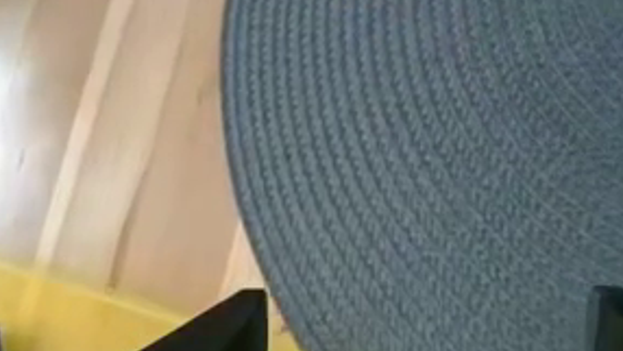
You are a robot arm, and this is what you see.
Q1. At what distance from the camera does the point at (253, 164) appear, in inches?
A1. Looks like 9.7 inches.

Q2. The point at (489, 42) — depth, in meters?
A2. About 0.216 meters.

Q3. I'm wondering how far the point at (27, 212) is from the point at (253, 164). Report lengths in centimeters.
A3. About 11.2 centimeters.

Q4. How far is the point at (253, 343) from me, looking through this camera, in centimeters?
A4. Roughly 9.6 centimeters.

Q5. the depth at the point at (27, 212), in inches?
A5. Maybe 11.7 inches.

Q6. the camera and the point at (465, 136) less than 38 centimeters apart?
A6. Yes.

